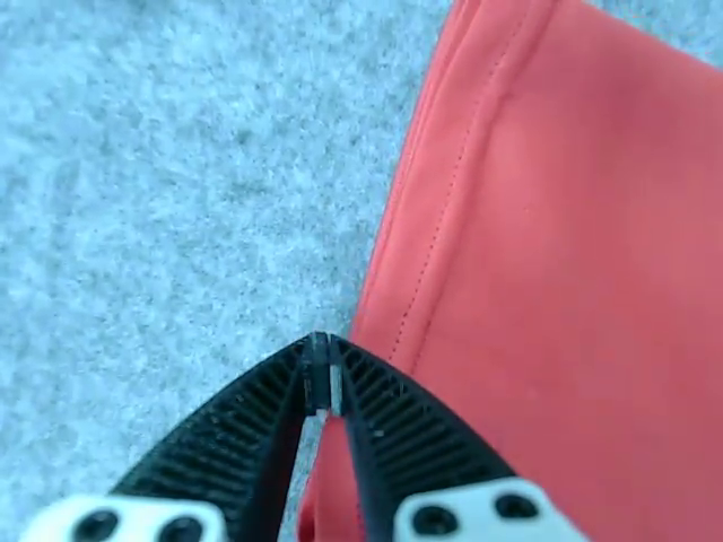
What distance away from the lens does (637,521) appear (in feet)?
0.452

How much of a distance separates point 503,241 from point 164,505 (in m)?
0.097

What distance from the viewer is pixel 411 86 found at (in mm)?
137

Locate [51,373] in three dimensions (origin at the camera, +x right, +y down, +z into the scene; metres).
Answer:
(-0.077, 0.028, 0.134)

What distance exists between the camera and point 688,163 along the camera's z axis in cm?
13.4

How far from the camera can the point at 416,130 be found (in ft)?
0.434

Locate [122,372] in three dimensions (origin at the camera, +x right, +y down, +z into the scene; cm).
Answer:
(-5.9, 2.8, 13.5)

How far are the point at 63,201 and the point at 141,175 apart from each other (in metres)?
0.021

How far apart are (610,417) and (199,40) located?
0.475ft

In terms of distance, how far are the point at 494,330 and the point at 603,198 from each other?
0.044 meters

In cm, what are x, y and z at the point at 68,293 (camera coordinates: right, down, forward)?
(-7.2, 0.7, 13.3)

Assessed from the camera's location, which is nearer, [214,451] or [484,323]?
[214,451]

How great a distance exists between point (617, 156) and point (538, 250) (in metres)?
0.032

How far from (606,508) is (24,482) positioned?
15.4cm

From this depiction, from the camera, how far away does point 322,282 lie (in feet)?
0.451

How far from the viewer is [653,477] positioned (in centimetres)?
13.7

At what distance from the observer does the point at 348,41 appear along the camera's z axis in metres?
0.135

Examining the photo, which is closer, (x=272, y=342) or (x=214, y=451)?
(x=214, y=451)

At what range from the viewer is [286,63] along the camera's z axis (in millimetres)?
134

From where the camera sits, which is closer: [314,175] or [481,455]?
[481,455]

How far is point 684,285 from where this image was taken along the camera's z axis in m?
0.135
